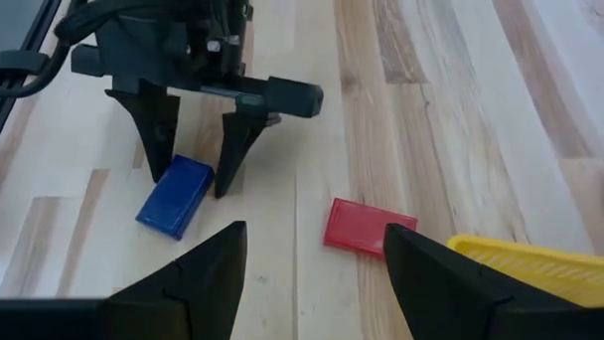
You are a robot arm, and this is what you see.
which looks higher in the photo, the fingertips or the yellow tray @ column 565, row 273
the fingertips
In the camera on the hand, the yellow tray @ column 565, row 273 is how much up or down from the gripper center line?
6.3cm down
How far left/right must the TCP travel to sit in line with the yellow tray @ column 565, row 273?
15.6cm right
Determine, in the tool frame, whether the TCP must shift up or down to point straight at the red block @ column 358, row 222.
down
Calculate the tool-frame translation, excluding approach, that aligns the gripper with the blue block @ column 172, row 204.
10.0cm left; 4.9cm down
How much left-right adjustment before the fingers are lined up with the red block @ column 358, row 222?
4.1cm right
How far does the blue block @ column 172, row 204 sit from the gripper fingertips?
17.4cm
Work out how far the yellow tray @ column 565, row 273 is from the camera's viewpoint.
19.1cm
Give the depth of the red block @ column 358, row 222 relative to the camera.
23.6cm
